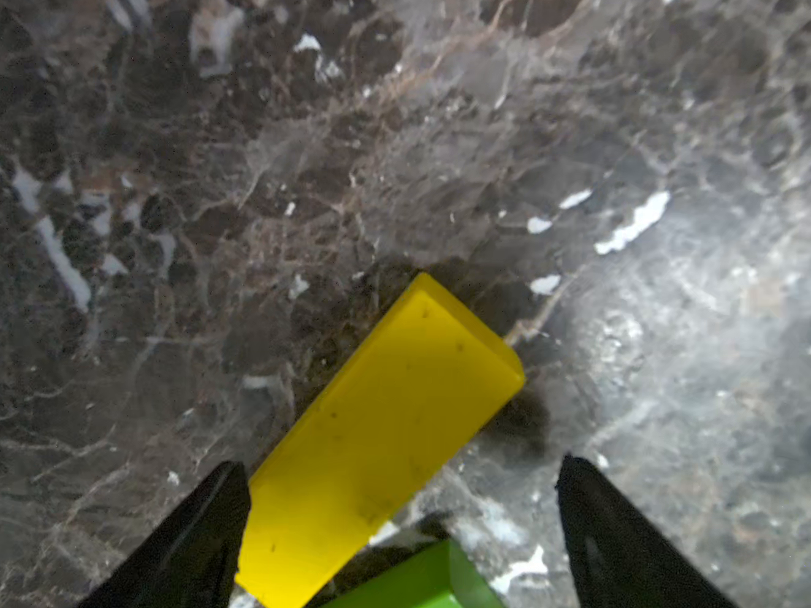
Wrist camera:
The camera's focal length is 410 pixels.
Current distance from fingertips to the smooth yellow brick located at (377, 439)? A rough figure will do.
=> About 1 cm.
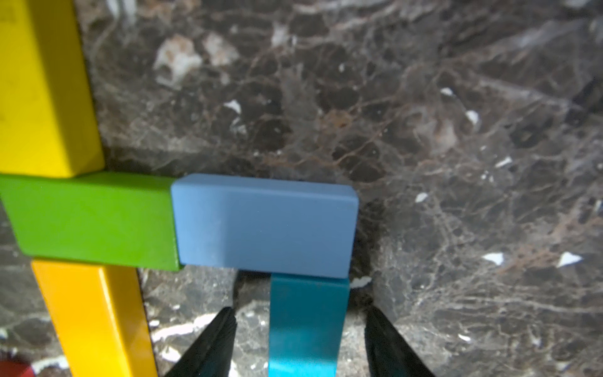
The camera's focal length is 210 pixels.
Current distance from fingertips to the light blue block located at (264, 224)? A rough figure will do.
=> About 5 cm.
